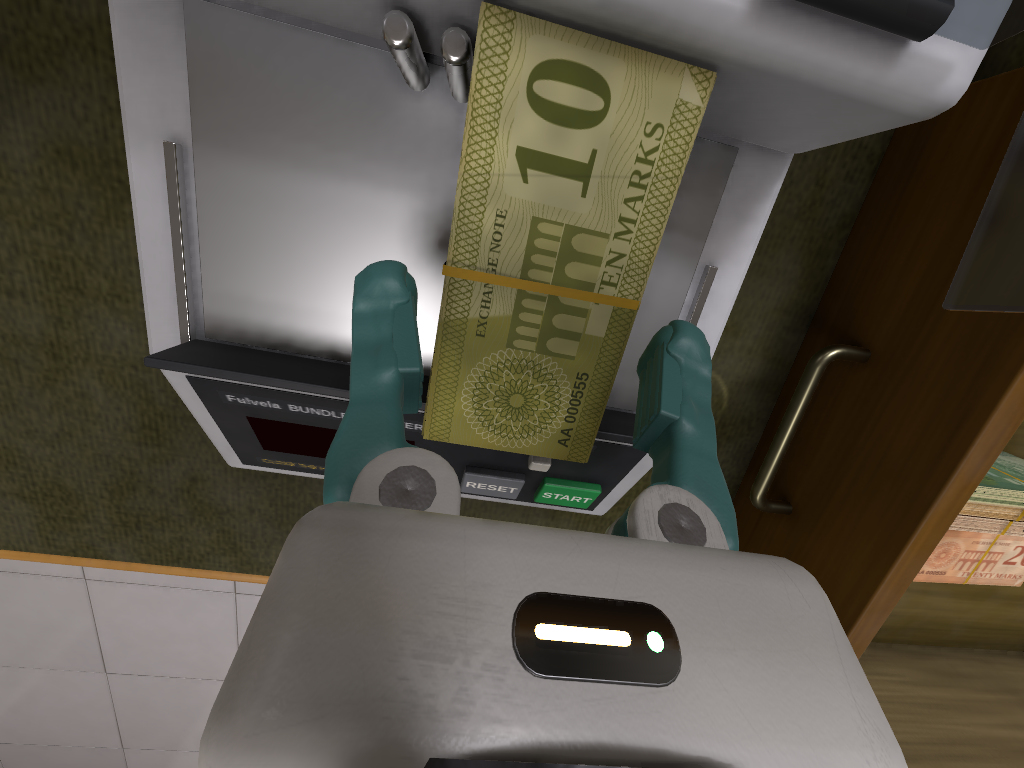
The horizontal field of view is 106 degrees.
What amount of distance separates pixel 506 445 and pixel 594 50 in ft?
0.39

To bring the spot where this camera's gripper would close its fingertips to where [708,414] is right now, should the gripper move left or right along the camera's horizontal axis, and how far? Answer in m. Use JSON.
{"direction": "right", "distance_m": 0.042}

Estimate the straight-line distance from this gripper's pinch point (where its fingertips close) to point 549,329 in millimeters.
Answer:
8

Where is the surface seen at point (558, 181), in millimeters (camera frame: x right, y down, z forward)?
(13, -57, 109)

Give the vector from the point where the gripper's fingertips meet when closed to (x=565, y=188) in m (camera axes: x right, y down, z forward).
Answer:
(0.008, -0.036, -0.011)

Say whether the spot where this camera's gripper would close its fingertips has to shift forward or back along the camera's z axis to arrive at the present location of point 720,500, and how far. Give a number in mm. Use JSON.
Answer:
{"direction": "back", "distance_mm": 41}

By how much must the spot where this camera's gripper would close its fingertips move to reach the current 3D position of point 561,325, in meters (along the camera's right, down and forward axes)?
(0.009, 0.001, 0.005)

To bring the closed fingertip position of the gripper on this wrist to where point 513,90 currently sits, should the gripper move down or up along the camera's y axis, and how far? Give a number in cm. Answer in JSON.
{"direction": "up", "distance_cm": 5.6}

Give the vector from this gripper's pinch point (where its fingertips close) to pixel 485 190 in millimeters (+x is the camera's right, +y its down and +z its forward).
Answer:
(-15, -35, -12)

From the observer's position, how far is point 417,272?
6.30 inches

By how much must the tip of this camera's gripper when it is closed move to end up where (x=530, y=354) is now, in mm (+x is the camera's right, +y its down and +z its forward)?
(-1, 10, 9)

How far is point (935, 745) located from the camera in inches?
12.93

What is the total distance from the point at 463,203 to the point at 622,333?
0.06m

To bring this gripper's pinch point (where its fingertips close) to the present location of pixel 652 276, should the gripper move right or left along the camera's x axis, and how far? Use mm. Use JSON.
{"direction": "right", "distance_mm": 53}

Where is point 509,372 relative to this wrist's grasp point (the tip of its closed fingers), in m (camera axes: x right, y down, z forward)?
(-0.008, 0.016, 0.011)

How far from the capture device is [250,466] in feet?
0.79

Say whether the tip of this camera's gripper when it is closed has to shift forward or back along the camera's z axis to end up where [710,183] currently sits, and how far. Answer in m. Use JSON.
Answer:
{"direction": "forward", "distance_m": 0.034}

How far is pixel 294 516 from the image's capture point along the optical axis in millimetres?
325

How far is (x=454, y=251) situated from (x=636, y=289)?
0.190 ft

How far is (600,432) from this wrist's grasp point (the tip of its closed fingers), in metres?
0.06
